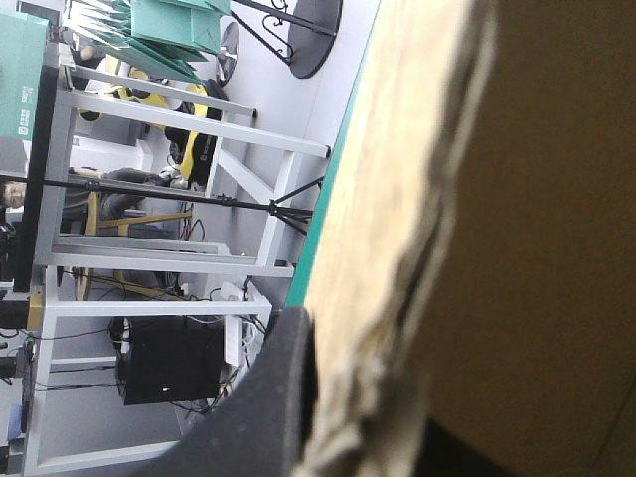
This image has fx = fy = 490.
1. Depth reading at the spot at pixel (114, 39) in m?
1.87
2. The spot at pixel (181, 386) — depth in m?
2.18
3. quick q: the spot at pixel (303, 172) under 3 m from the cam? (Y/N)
Y
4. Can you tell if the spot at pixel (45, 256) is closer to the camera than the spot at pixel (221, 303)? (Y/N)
Y
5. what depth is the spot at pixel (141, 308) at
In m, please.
1.90
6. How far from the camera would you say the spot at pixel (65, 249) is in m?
1.78
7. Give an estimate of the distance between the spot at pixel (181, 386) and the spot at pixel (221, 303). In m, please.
0.43
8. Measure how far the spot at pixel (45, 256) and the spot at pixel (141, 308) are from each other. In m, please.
0.39
